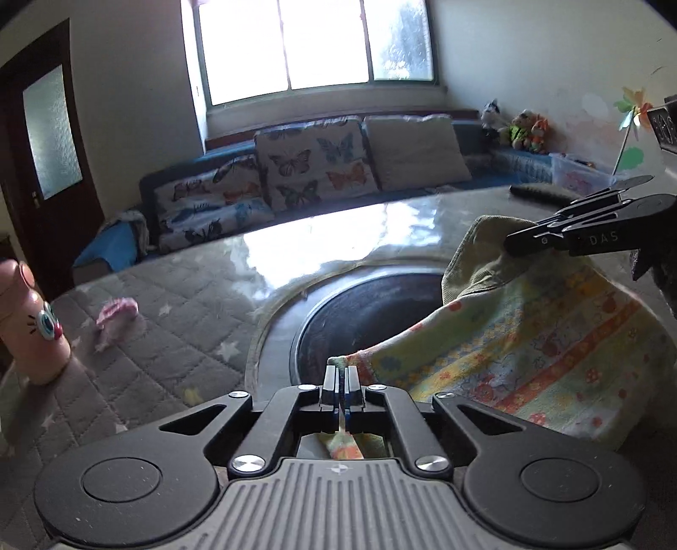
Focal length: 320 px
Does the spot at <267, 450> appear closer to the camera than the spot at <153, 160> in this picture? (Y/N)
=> Y.
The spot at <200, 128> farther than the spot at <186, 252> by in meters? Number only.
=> 1.1
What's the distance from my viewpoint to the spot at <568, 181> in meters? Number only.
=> 1.3
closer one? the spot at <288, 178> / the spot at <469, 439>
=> spot at <469, 439>
